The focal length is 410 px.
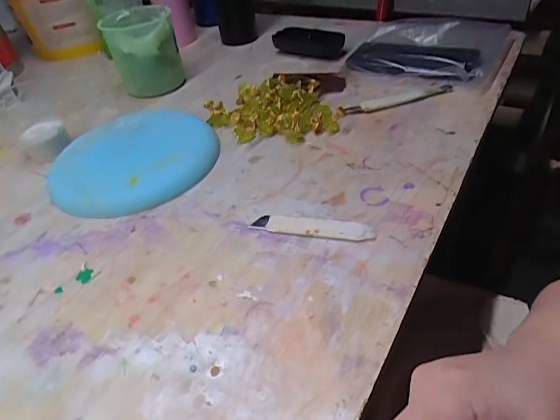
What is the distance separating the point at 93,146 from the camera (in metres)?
0.473

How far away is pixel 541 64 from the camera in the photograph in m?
0.901

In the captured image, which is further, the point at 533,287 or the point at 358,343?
the point at 533,287

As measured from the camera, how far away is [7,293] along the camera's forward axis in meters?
0.331

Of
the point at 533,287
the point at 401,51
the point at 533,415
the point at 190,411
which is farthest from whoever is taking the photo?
the point at 533,287

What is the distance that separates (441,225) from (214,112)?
0.970 ft

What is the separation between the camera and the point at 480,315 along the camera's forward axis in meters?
0.418

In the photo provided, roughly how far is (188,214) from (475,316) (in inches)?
12.15

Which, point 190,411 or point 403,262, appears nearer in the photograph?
point 190,411

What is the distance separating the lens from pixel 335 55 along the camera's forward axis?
1.970ft

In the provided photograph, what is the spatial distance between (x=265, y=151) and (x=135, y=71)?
0.842ft

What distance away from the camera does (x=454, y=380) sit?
0.598 feet

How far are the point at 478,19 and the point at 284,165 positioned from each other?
1.402ft

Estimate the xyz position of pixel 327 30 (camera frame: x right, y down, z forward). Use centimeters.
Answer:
(7.4, -28.2, 63.7)

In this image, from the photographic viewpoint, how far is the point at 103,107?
1.780 feet

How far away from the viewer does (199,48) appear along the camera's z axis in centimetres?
74.2

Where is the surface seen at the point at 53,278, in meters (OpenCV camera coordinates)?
(-0.189, 0.057, 0.338)

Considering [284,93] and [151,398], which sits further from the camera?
[284,93]

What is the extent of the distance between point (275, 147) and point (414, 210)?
16.7cm

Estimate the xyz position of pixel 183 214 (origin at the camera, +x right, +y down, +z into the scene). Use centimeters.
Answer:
(-9.0, 0.4, 37.9)

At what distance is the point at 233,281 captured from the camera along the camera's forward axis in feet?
1.024

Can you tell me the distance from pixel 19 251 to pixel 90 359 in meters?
0.156

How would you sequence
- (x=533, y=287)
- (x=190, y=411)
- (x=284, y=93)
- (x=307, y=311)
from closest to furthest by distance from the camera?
1. (x=190, y=411)
2. (x=307, y=311)
3. (x=284, y=93)
4. (x=533, y=287)
